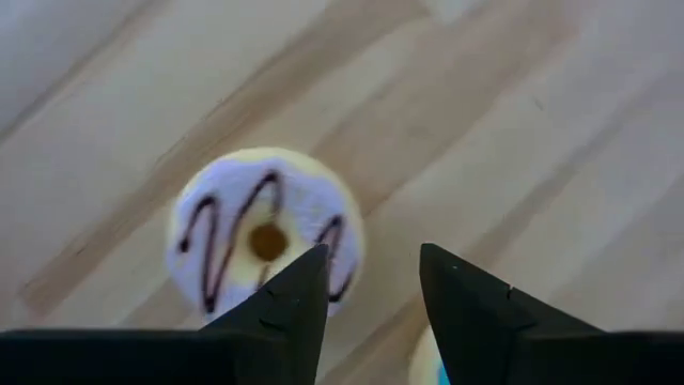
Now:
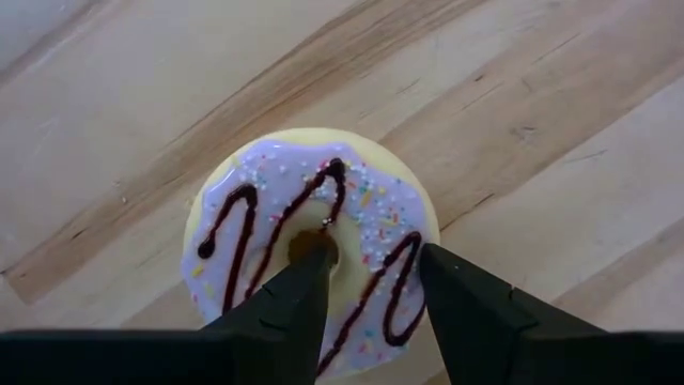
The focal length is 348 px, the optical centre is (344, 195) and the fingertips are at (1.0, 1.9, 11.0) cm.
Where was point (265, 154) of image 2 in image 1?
[221, 171]
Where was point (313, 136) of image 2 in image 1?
[254, 154]
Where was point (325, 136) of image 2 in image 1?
[263, 153]
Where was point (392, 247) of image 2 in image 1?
[322, 228]
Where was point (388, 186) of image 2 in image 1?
[314, 184]
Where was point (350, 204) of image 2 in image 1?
[287, 201]
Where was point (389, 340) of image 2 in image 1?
[329, 298]
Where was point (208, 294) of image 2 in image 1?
[190, 280]
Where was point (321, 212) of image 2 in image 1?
[267, 209]
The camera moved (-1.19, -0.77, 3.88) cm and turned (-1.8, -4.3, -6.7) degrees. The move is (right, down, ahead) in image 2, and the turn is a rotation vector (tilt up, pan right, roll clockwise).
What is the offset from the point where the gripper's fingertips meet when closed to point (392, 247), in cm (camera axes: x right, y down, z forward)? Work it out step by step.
Same point in image 1: (322, 228)
Lens distortion: small
With the camera's turn undone = (322, 228) rotated by (1.8, 4.3, 6.7) degrees = (345, 216)
Disparity in x = 345 - 392 = -47 px
Pixels from centre = 345 - 344 = 1 px
Depth = (focal length * move right - pixels from centre * move ahead) / disparity = (348 * (-1.19) - 1 * 3.88) / (-47) = (-414.12 - 3.88) / (-47) = -418 / (-47) = 8.9 cm
Right of the camera = (x - centre x) * depth / focal length = (392 - 344) * 8.9 / 348 = 1.2 cm
Down from the camera = (y - centre y) * depth / focal length = (247 - 195) * 8.9 / 348 = 1.3 cm
Offset = (right, down, depth) - fingertips = (1.2, 1.3, 8.9) - (1.0, 1.9, 11.0) = (0.2, -0.6, -2.1) cm
Between the fingers? maybe
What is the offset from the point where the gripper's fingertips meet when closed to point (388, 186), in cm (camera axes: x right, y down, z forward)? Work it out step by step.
Same point in image 1: (314, 184)
Lens distortion: small
With the camera's turn undone = (314, 184) rotated by (1.8, 4.3, 6.7) degrees = (342, 171)
Disparity in x = 342 - 388 = -46 px
Pixels from centre = 342 - 344 = -2 px
Depth = (focal length * move right - pixels from centre * move ahead) / disparity = (348 * (-1.19) - (-2) * 3.88) / (-46) = (-414.12 - (-7.76)) / (-46) = -406.36 / (-46) = 8.8 cm
Right of the camera = (x - centre x) * depth / focal length = (388 - 344) * 8.8 / 348 = 1.1 cm
Down from the camera = (y - centre y) * depth / focal length = (186 - 195) * 8.8 / 348 = -0.2 cm
Offset = (right, down, depth) - fingertips = (1.1, -0.2, 8.8) - (1.0, 1.9, 11.0) = (0.1, -2.1, -2.2) cm
Between the fingers? no
